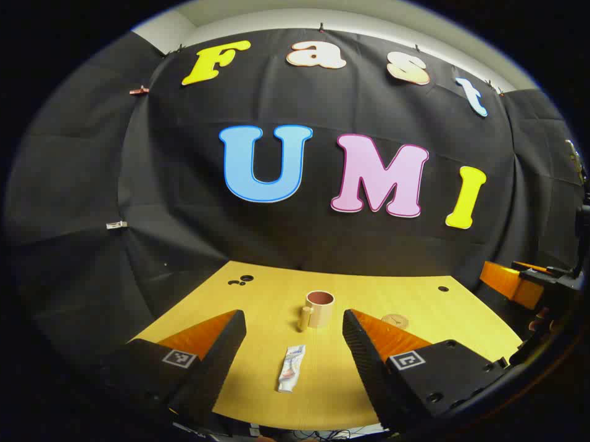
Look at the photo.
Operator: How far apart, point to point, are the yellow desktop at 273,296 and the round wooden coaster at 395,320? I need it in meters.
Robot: It comes to 0.404 m.
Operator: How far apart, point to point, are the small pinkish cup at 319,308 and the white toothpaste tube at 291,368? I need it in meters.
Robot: It comes to 0.188 m.
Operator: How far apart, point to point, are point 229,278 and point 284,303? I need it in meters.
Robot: It comes to 0.253 m.
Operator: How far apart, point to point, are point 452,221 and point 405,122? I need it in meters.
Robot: It comes to 0.479 m.
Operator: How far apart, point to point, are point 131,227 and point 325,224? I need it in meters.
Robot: It comes to 0.794 m.
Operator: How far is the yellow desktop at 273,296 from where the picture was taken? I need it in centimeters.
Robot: Around 61.1 cm.
